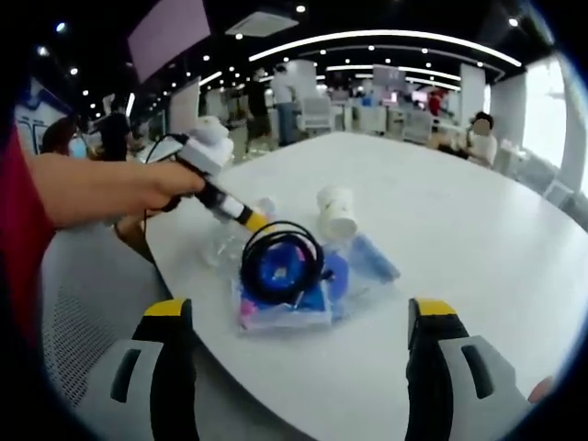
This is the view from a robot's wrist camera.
<question>How far does the camera sit from pixel x=310, y=259?
a) 12 cm
b) 6 cm
c) 23 cm
d) 44 cm</question>
<answer>c</answer>
<question>Find the distance between pixel x=409, y=75 and the camera.
a) 393 cm
b) 706 cm
c) 1271 cm
d) 218 cm</question>
<answer>a</answer>
<question>Pick the farther one: pixel x=165, y=163 or pixel x=175, y=275.
a) pixel x=165, y=163
b) pixel x=175, y=275</question>
<answer>b</answer>
<question>Depth-wise, which is further back, pixel x=399, y=76 or pixel x=284, y=113?
a) pixel x=399, y=76
b) pixel x=284, y=113</question>
<answer>b</answer>
<question>Depth of pixel x=193, y=250 from the viewer?
a) 33 cm
b) 23 cm
c) 17 cm</question>
<answer>a</answer>
